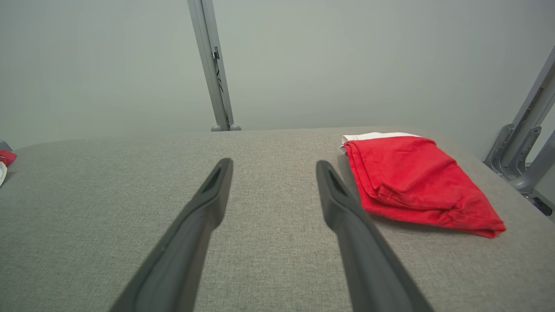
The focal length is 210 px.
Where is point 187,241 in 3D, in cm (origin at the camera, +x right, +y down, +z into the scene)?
(-2.7, 2.7, 6.4)

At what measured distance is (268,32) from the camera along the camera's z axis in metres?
0.593

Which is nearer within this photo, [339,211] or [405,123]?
[339,211]

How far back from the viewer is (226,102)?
722mm

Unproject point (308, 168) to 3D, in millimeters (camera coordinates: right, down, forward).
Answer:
(52, 24, 331)

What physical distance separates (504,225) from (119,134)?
3.481ft

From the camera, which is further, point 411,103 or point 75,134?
point 75,134

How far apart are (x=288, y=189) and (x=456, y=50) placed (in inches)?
26.76

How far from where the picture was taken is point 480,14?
52.9cm

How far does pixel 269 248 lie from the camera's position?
0.224 m

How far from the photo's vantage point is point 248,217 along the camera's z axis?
25.6 centimetres

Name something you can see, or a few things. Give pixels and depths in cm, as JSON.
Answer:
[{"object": "folded garment", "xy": [416, 178], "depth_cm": 24.1}]

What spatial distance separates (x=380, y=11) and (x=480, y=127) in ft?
1.831

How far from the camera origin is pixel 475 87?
64.1cm

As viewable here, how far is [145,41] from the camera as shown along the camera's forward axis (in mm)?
616

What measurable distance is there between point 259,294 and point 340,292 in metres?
0.074

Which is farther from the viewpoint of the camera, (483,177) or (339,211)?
(483,177)

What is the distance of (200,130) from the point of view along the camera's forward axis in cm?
78.3
